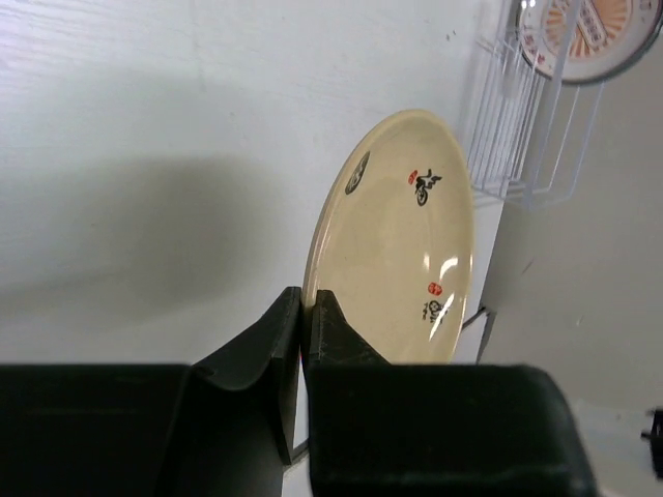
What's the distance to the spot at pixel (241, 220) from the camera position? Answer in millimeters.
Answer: 318
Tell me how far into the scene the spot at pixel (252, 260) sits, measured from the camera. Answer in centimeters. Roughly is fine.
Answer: 34
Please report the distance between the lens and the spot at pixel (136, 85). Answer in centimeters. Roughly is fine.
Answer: 23
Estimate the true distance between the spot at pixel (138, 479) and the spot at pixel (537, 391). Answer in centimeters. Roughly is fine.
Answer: 3
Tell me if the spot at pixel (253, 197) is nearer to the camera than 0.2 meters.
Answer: no
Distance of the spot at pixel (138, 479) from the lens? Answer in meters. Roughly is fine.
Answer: 0.03
